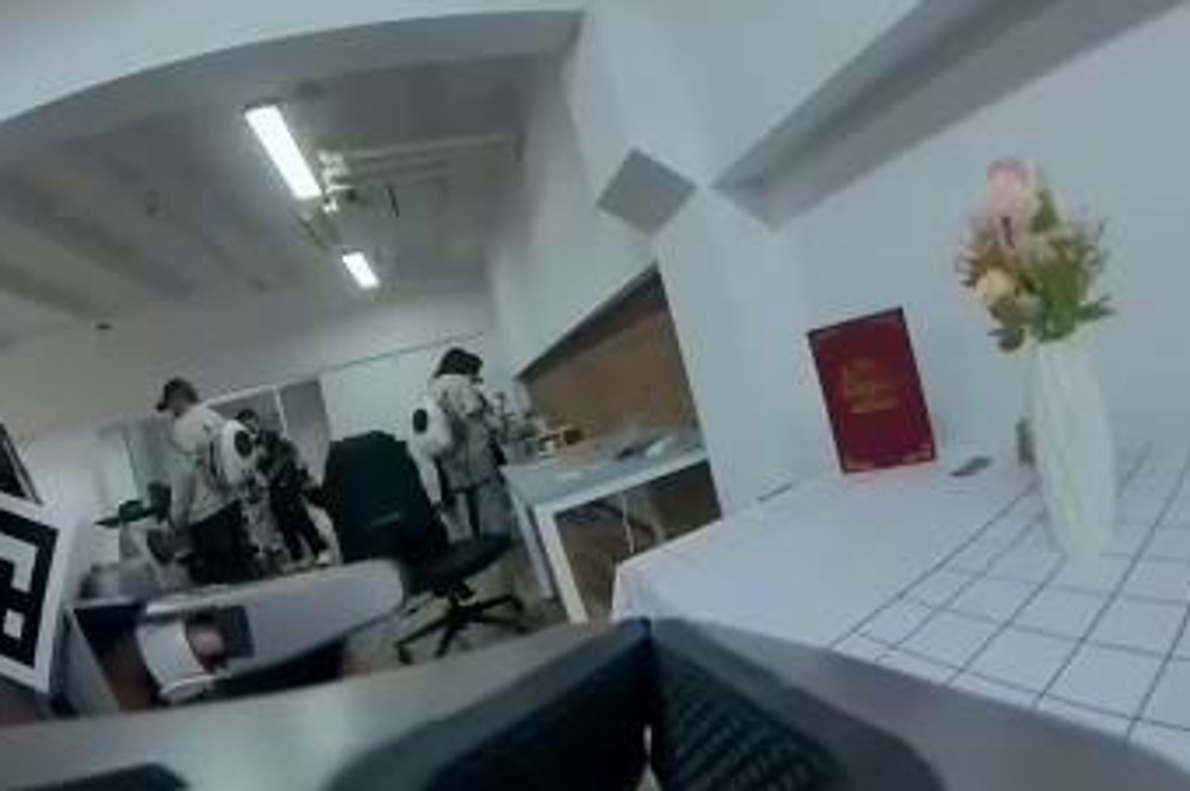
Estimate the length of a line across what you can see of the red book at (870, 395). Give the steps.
Physical size ≈ 15.9 cm
Edge pixels: (829, 406), (917, 384)
Size in the image = √((917 − 829)² + (406 − 384)²) = 91 px
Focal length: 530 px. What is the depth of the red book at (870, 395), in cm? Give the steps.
Depth = focal length × physical size / size in the image = 530 × 15.9 / 91 = 92.6 cm
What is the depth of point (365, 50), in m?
1.290
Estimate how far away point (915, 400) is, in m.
0.853
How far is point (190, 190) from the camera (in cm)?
322.6
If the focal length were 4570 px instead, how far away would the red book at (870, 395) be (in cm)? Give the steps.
Depth = focal length × physical size / size in the image = 4570 × 15.9 / 91 = 798.5 cm
